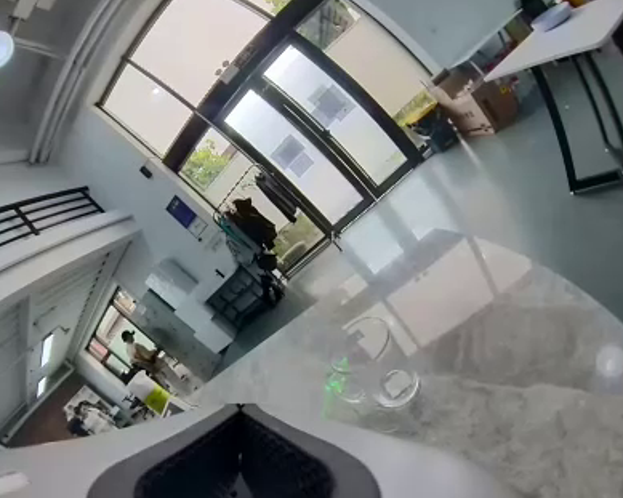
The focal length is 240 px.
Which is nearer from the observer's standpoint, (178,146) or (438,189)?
(438,189)

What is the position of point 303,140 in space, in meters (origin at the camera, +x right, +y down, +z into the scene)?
(-0.061, -1.442, 3.189)

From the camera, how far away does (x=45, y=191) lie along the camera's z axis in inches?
86.60

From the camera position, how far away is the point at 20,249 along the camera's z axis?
1307mm

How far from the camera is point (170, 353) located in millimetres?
3358

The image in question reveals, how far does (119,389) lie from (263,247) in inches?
196.08

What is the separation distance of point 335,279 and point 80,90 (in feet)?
14.983

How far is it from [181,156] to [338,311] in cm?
349.4

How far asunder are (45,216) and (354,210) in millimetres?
4247

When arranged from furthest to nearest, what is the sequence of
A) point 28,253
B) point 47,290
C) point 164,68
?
1. point 164,68
2. point 47,290
3. point 28,253

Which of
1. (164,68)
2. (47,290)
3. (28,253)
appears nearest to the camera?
(28,253)

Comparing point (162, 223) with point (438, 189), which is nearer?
point (438, 189)

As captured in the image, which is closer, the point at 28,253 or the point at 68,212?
the point at 28,253

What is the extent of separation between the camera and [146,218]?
3105 millimetres

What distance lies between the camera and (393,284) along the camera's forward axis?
0.489 meters

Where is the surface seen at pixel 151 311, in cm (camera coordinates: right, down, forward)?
(-250.1, 95.6, 316.5)

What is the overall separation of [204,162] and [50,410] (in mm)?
6163

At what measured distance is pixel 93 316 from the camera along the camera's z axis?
3.633 metres

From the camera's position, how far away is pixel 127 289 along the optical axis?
3.447 meters

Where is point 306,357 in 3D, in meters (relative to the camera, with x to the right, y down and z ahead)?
(-0.002, 0.228, 0.485)

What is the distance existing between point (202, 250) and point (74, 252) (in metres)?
1.744

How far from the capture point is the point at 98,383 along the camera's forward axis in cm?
366.4

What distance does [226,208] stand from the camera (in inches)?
124.78
